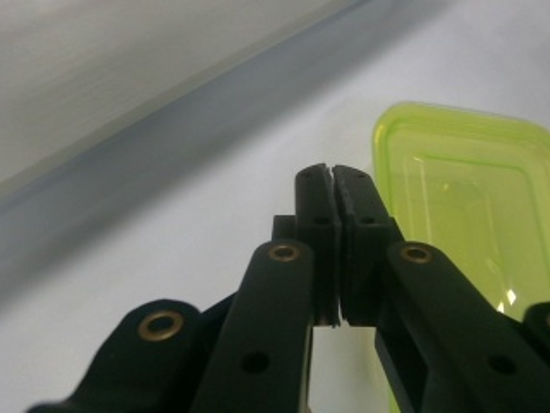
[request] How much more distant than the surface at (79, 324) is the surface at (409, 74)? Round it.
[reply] ~3 inches
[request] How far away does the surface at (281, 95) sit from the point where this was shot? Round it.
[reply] ~9 inches
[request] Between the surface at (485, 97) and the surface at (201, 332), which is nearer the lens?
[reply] The surface at (201, 332)
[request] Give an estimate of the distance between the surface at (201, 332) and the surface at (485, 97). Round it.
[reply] ~10 inches
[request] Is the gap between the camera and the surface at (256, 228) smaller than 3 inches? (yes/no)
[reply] No
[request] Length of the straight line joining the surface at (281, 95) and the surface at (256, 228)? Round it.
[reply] ~3 inches
